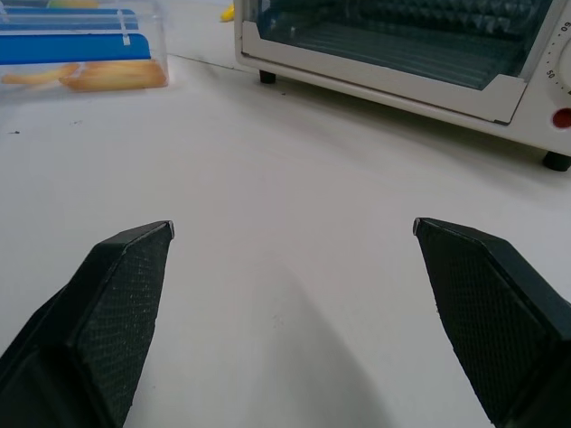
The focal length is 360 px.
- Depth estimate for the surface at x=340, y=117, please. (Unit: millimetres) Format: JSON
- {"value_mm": 316}
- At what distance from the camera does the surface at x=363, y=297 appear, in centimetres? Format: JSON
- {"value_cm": 14.9}
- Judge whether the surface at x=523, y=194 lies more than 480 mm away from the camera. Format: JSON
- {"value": false}
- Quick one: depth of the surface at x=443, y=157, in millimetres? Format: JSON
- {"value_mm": 258}
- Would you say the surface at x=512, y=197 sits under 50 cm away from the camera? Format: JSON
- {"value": true}
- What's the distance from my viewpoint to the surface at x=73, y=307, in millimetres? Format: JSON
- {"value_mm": 60}
